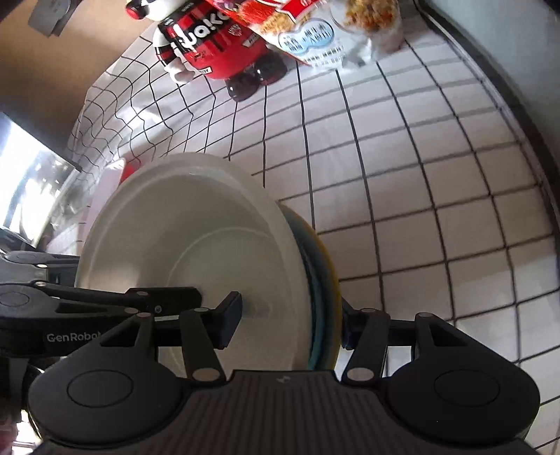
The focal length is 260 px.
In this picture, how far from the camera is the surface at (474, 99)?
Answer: 0.167 m
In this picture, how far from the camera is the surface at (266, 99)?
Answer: 0.300 m
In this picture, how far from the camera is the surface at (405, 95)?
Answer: 0.205 m
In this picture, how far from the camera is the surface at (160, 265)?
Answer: 0.154 m
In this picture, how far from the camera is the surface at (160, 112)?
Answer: 0.371 m
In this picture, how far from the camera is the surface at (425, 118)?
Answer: 0.188 m
